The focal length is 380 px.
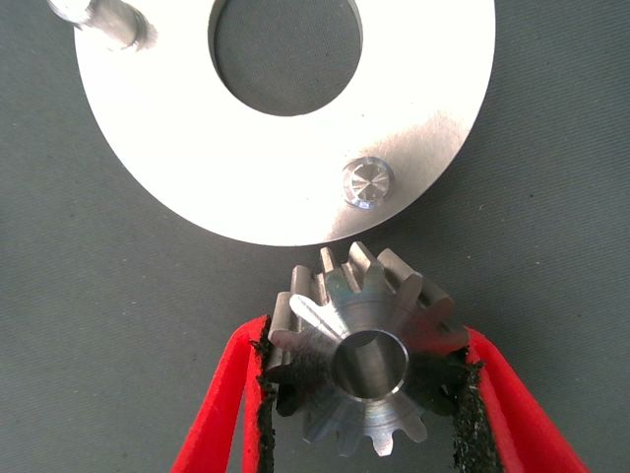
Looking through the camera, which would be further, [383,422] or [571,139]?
[571,139]

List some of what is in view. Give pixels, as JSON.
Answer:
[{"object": "gear", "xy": [366, 361]}]

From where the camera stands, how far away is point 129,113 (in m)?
0.12

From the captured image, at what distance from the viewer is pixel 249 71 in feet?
0.42

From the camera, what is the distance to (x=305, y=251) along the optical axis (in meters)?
0.14

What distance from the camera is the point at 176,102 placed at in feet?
0.41

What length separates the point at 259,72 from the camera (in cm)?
12.9

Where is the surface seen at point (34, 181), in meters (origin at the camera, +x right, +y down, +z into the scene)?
(-0.102, -0.021, 0.135)

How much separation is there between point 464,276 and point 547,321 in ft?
0.12

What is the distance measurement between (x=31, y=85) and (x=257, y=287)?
4.12 inches

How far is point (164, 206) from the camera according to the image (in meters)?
0.14

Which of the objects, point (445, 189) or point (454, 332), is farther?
point (445, 189)

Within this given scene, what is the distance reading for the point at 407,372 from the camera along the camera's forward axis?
0.08 meters

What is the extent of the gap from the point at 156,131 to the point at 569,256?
154 mm

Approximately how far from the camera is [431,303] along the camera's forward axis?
8.0 cm

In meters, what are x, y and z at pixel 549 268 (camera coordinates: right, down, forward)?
(0.085, 0.010, 0.141)

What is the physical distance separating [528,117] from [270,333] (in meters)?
0.12
